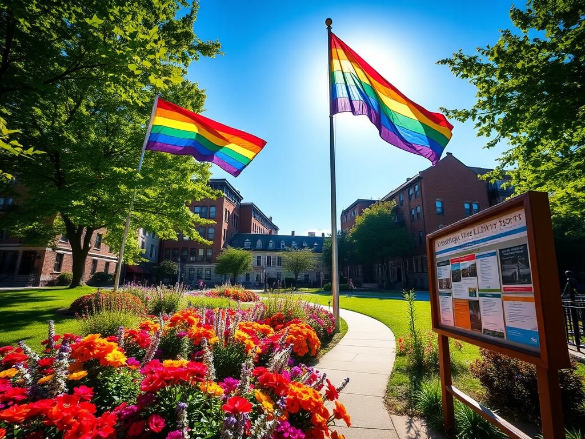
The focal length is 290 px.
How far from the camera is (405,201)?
47.9m

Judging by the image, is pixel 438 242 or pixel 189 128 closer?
pixel 438 242

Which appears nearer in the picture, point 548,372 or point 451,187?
point 548,372

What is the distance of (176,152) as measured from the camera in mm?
9023

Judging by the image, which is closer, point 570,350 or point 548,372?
point 548,372

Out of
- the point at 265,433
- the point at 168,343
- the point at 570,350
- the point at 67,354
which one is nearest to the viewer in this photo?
the point at 265,433

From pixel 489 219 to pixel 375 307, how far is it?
51.0 feet

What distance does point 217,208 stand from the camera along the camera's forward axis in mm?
52750

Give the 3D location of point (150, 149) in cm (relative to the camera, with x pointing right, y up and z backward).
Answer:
(-428, 211, -873)

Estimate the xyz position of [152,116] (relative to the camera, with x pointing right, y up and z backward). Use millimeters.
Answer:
(-4406, 3239, -9086)

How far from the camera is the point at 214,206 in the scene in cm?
5297

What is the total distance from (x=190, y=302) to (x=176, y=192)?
263 inches

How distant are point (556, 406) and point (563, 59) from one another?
1033cm

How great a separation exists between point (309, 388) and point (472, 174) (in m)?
50.7

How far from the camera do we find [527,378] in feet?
12.5

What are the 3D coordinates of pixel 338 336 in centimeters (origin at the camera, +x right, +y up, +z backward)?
(137, -347, -859)

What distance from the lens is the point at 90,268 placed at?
37.6 m

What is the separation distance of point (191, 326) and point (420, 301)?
20669 mm

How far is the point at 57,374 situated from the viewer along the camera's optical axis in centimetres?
239

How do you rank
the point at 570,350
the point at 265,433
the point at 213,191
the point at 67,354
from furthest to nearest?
the point at 213,191
the point at 570,350
the point at 67,354
the point at 265,433

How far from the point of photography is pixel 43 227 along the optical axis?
2112 cm

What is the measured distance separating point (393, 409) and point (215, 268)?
44719 millimetres

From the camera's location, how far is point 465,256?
302cm
